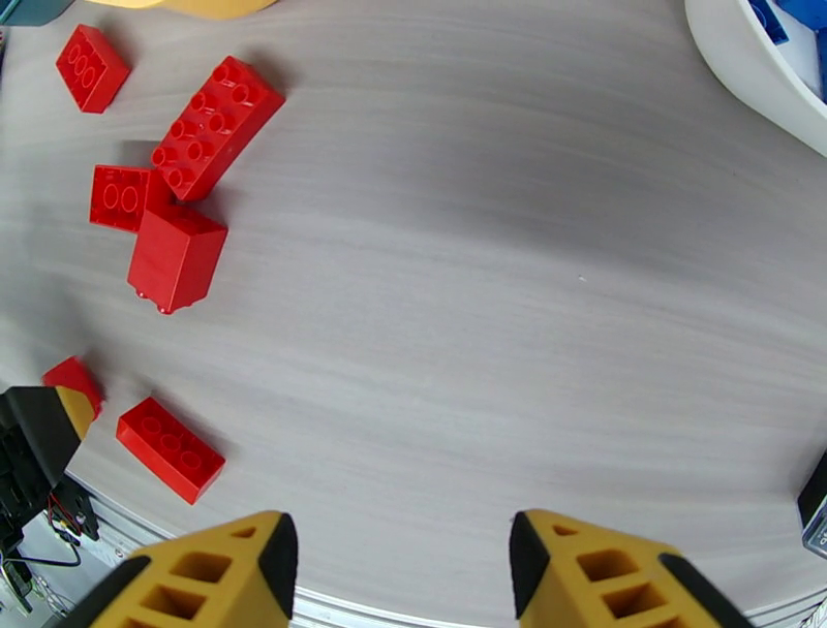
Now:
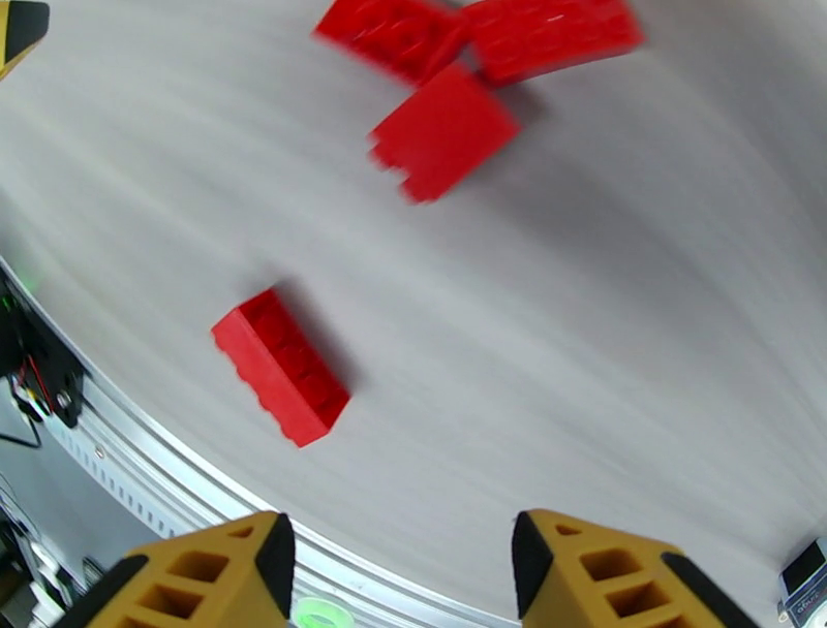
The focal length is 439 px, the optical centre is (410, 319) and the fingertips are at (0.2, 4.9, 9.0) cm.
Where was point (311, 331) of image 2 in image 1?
[184, 420]
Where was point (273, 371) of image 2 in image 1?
[153, 454]
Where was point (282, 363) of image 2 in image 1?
[159, 447]
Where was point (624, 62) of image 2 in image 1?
[285, 112]
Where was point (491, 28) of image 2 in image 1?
[165, 164]
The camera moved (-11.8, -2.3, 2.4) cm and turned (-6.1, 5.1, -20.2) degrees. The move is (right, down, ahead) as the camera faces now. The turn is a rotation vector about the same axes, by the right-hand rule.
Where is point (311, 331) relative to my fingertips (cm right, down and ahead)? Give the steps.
In image 1: (184, 420)
Lens distortion: too large to triangulate
Depth ≈ 19.3 cm
Right of the camera = (x - centre x) * depth / focal length = (311 - 410) * 19.3 / 439 = -4.4 cm
Down from the camera = (y - centre y) * depth / focal length = (331 - 319) * 19.3 / 439 = 0.5 cm
Offset = (right, down, depth) - fingertips = (-4.4, 0.5, 19.3) - (0.2, 4.9, 9.0) = (-4.6, -4.4, 10.3) cm
Between the fingers? no
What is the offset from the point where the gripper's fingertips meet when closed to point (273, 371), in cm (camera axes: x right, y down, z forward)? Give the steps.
In image 1: (153, 454)
Lens distortion: too large to triangulate
Depth ≈ 16.7 cm
Right of the camera ≈ -5.4 cm
Down from the camera ≈ 2.1 cm
Offset = (right, down, depth) - fingertips = (-5.4, 2.1, 16.7) - (0.2, 4.9, 9.0) = (-5.6, -2.8, 7.7) cm
Between the fingers? no
